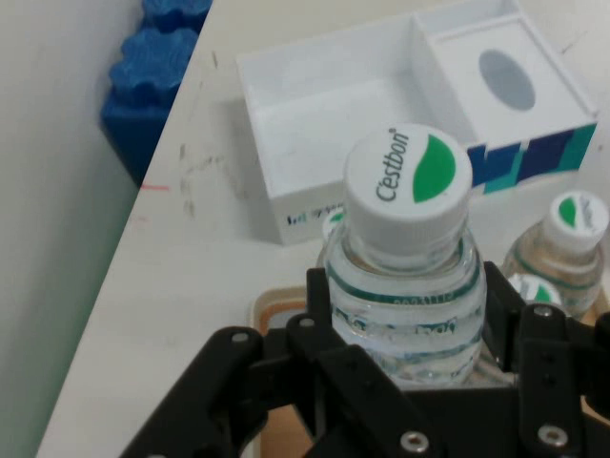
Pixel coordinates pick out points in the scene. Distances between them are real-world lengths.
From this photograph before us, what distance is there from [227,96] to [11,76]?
9.22 inches

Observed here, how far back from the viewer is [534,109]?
1.747ft

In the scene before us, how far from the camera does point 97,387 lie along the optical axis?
505 millimetres

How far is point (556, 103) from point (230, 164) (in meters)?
0.330

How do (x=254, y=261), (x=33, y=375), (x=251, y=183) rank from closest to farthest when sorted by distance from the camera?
(x=254, y=261) → (x=251, y=183) → (x=33, y=375)

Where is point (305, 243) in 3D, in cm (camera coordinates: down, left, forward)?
(1.5, 0.0, 56.5)

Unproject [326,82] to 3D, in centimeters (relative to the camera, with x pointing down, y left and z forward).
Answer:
(-16.5, -2.4, 65.3)

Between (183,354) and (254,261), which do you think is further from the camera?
(254,261)

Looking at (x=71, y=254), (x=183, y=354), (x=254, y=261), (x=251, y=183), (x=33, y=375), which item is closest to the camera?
(x=183, y=354)

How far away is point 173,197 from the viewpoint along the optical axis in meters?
0.614

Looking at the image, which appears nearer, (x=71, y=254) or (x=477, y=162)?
(x=477, y=162)

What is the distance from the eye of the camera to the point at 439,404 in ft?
0.373

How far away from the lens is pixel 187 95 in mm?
693

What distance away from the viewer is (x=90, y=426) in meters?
0.487

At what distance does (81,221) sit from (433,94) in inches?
19.15

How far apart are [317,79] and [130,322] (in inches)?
12.93

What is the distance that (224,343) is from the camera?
0.458 feet

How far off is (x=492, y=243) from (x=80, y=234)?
0.532 m

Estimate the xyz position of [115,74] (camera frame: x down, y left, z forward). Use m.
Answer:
(-0.204, 0.252, 0.772)

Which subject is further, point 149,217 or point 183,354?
point 149,217

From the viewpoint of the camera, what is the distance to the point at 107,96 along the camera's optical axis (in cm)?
82.0

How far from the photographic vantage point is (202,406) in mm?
117

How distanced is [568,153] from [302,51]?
0.930 feet
